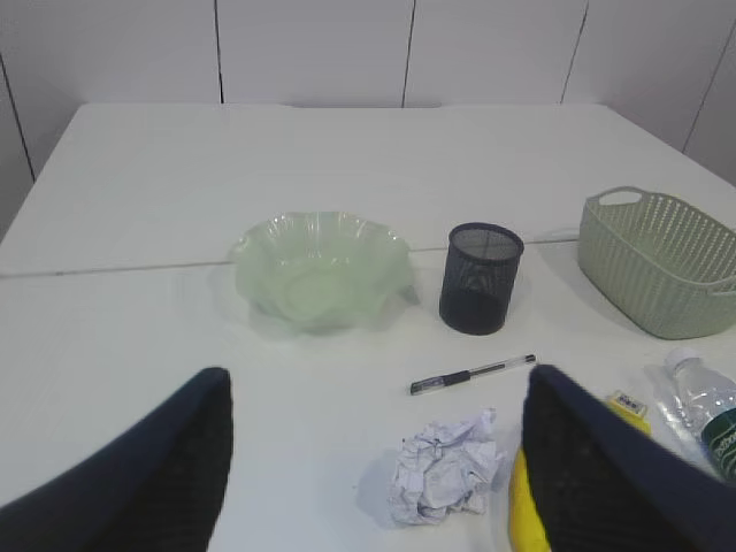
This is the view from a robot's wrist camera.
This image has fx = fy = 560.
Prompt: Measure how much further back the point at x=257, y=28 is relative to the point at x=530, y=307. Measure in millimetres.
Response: 419 mm

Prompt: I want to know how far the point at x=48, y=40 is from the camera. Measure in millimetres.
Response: 1072 mm

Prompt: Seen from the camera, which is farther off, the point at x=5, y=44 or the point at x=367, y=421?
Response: The point at x=5, y=44

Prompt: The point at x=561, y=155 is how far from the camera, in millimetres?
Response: 1088 mm

